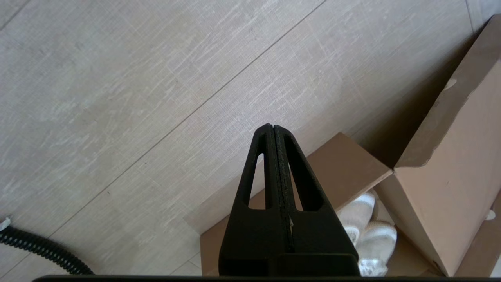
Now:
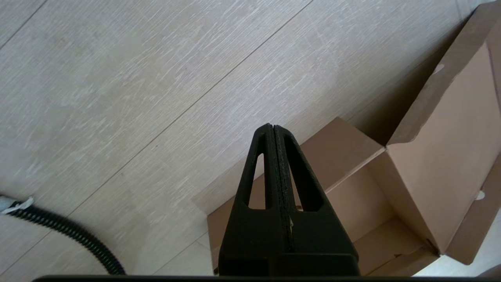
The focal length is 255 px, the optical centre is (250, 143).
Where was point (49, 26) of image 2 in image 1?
[25, 35]
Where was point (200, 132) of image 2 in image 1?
[193, 149]
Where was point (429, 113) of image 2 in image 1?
[442, 134]
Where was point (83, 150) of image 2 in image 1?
[65, 167]
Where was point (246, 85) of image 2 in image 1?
[242, 100]
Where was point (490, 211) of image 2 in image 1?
out of view
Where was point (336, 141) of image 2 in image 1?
[338, 160]
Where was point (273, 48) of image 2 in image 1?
[271, 60]
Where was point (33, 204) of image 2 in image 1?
[10, 225]
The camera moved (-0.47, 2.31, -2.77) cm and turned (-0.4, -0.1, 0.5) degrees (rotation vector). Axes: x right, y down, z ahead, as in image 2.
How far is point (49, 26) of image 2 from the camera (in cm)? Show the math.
Match in image 1: (25, 35)
Lens distortion: small
Without the rotation = (25, 35) rotated by (0.4, 0.1, -0.5) degrees = (24, 35)
Parallax in x = 24 − 49 = -25 px
Pixels from centre = 24 − 250 = -226 px
Depth = (focal length × move right − pixels from centre × move ahead) / parallax = (255 × (-0.47) − (-226) × (-2.77)) / (-25) = (-119.85 − 626.02) / (-25) = -745.87 / (-25) = 29.8 cm
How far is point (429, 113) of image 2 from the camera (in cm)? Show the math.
Match in image 1: (442, 134)
Lens distortion: small
Without the rotation = (442, 134) rotated by (0.4, 0.1, -0.5) degrees = (443, 131)
Parallax in y = 131 − 113 = 18 px
Pixels from centre = 131 − 143 = -12 px
Depth = (focal length × move down − pixels from centre × move ahead) / parallax = (255 × 2.31 − (-12) × (-2.77)) / 18 = (589.05 − 33.24) / 18 = 555.81 / 18 = 30.9 cm
